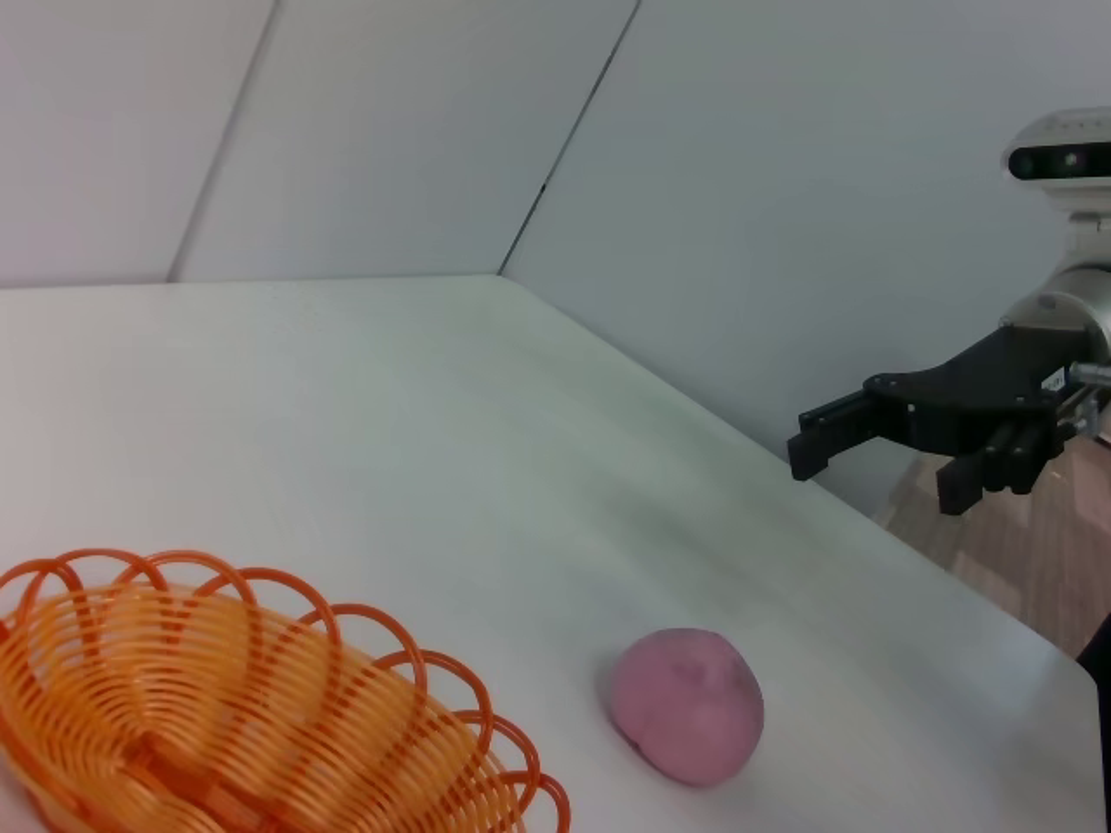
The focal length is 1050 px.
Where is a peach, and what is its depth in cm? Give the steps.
Location: (684, 703)
Edges: (632, 645), (747, 761)
Apparent size = √((747 - 632)² + (761 - 645)²) = 163 px
Actual size ≈ 6.3 cm
Depth = focal length · actual size / apparent size = 1050 · 6.3 / 163 = 40.6 cm
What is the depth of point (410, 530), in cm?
50.3
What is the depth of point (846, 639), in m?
0.627
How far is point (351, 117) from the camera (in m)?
0.642
